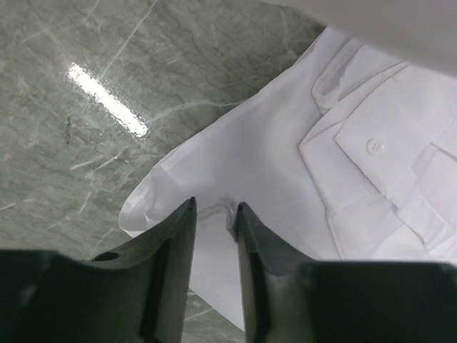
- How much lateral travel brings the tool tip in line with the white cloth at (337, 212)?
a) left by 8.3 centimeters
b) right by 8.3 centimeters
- b)
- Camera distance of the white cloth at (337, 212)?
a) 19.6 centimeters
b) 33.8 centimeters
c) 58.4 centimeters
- a)
